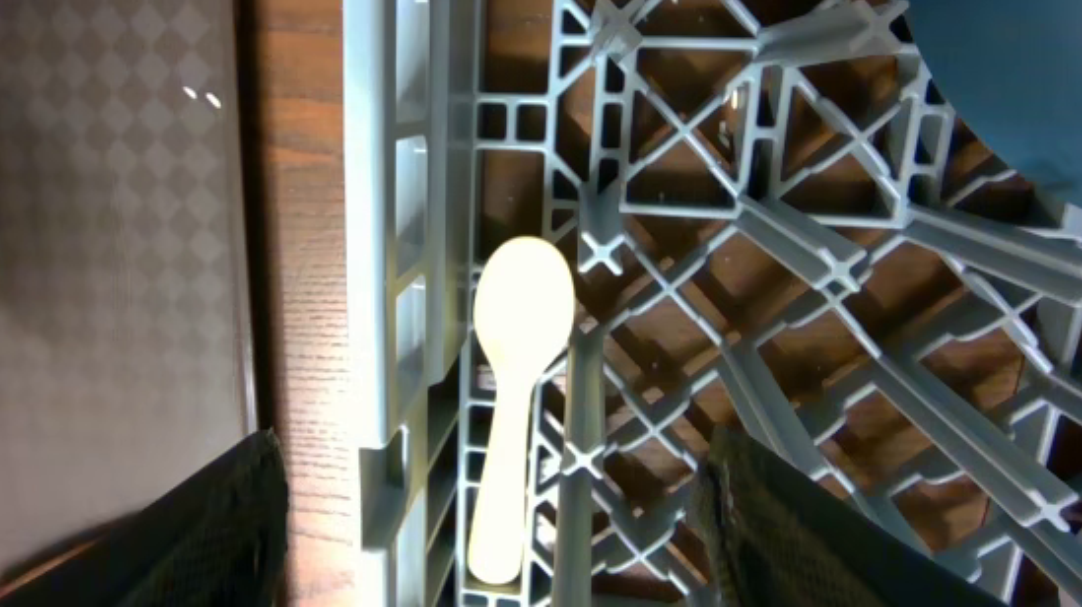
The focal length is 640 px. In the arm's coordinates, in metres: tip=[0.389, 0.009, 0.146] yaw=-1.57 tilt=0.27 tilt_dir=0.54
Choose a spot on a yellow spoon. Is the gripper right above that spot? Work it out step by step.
Yellow spoon: at (525, 300)
Spot straight below the gripper: (535, 290)
Error right in the image ≈ -0.004 m
Error up in the image ≈ -0.004 m
Image right, in the arm's axes = (cos(yaw), sin(yaw)) = (cos(-1.57), sin(-1.57)) = (0.001, -1.000)
Image up, in the arm's axes = (-sin(yaw), cos(yaw)) = (1.000, 0.001)
Move = error right · image right + error up · image up = -0.004 · (0.001, -1.000) + (-0.004) · (1.000, 0.001) = (-0.004, 0.004) m
Target = tip + move = (0.389, 0.009) + (-0.004, 0.004) = (0.385, 0.013) m
Distance to move = √((-0.004)² + 0.004²) = 0.006 m
Lined up (within 0.02 m)? 0.006 < 0.02, so yes
